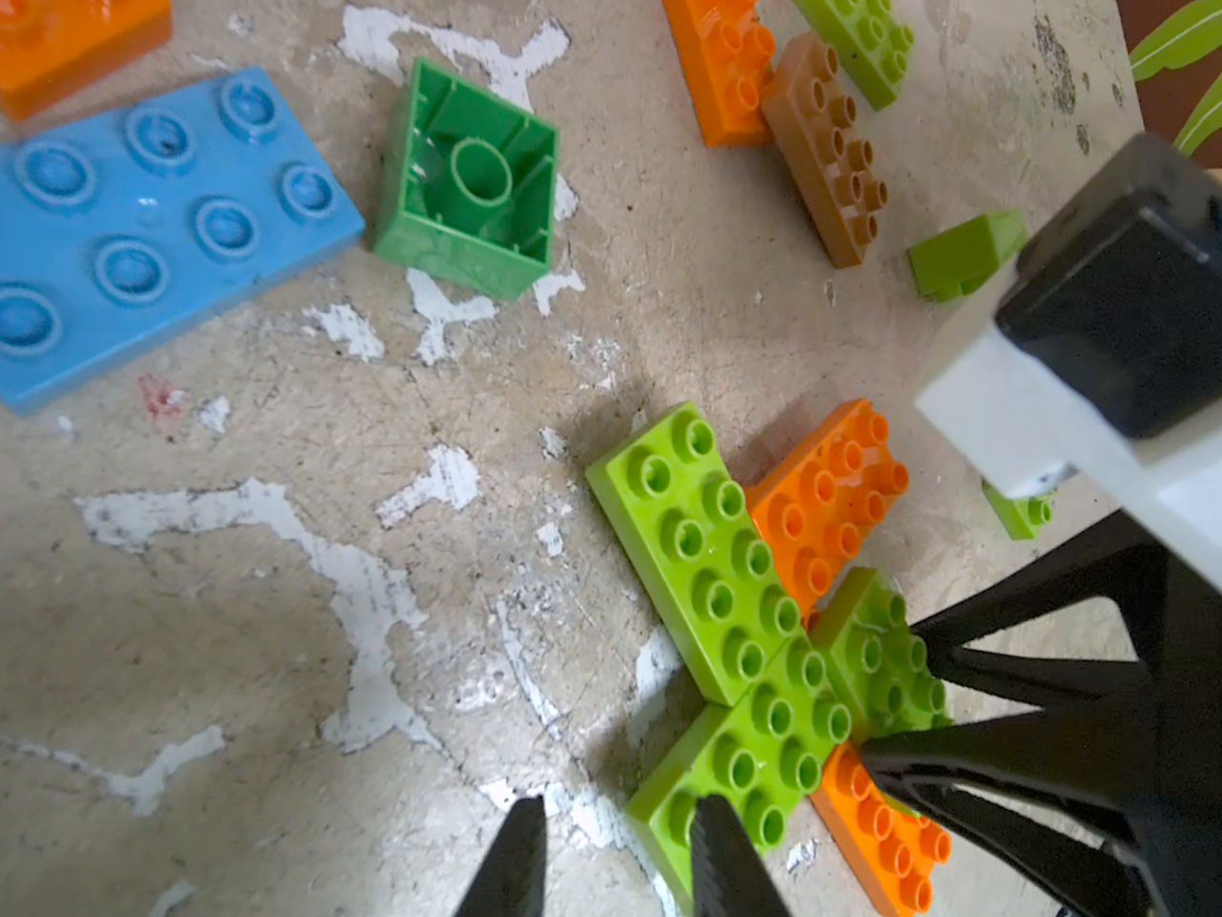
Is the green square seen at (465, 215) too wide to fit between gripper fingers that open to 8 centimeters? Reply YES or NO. NO.
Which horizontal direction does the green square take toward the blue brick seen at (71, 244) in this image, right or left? Left.
